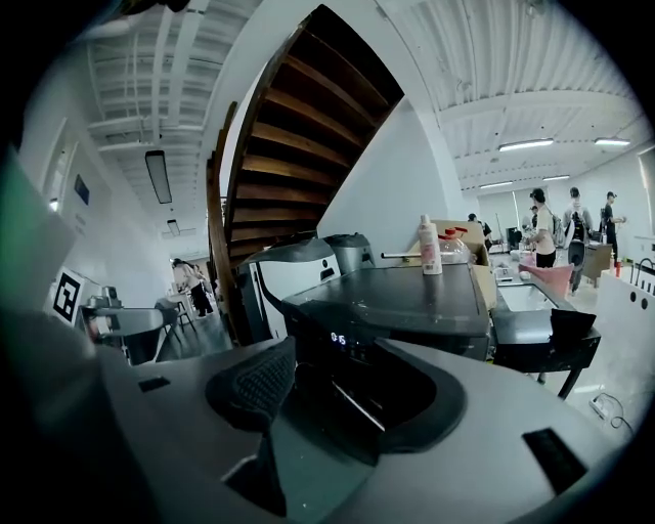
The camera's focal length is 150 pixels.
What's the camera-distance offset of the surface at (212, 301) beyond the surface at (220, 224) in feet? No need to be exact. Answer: Approximately 7 feet.
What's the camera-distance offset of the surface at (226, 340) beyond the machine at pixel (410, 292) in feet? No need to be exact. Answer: Approximately 5 feet.
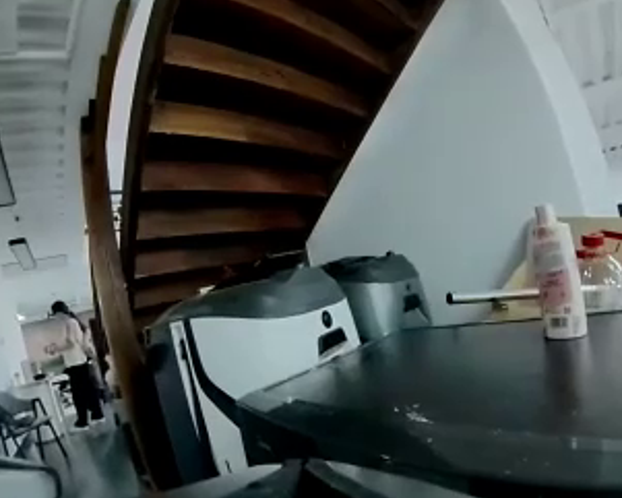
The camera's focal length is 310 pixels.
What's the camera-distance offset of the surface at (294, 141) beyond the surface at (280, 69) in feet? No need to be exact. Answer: Approximately 1 foot.
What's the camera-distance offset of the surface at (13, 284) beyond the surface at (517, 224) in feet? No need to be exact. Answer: Approximately 6 feet.
